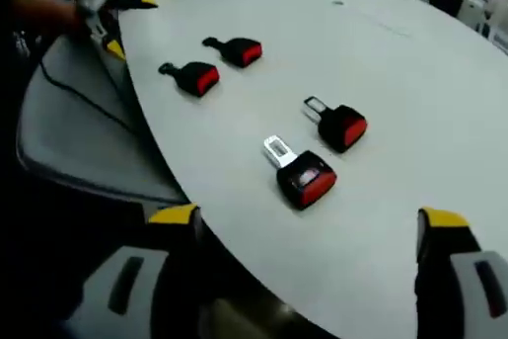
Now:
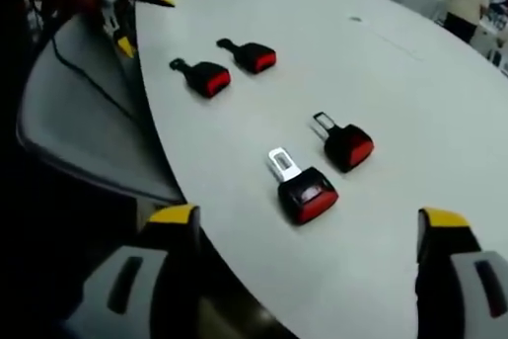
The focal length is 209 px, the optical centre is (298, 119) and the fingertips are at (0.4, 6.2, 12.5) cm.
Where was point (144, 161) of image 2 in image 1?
[143, 166]
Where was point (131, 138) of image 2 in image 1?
[129, 147]
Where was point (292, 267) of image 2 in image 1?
[298, 253]
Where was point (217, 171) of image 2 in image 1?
[215, 166]
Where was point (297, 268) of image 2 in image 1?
[303, 254]
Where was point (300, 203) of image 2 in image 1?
[300, 187]
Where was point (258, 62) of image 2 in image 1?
[245, 56]
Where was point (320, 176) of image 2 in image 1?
[316, 159]
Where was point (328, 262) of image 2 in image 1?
[333, 246]
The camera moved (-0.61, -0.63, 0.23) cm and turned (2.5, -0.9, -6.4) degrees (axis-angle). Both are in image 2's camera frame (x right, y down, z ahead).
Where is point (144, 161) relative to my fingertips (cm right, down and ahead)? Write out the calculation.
Match in image 1: (143, 166)
Lens distortion: too large to triangulate
Depth: about 19.6 cm
Right of the camera: about -18.4 cm
Down from the camera: about 5.0 cm
From the fingertips = (right, down, depth) - fingertips = (-18.4, 5.0, 19.6) - (0.4, 6.2, 12.5) = (-18.8, -1.2, 7.1) cm
Would the fingertips close on that exact spot? no
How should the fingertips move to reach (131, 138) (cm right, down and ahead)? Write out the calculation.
Match in image 1: (129, 147)
Lens distortion: too large to triangulate
Depth: about 20.2 cm
Right of the camera: about -21.2 cm
Down from the camera: about 2.5 cm
From the fingertips = (right, down, depth) - fingertips = (-21.2, 2.5, 20.2) - (0.4, 6.2, 12.5) = (-21.6, -3.7, 7.7) cm
Would the fingertips close on that exact spot? no
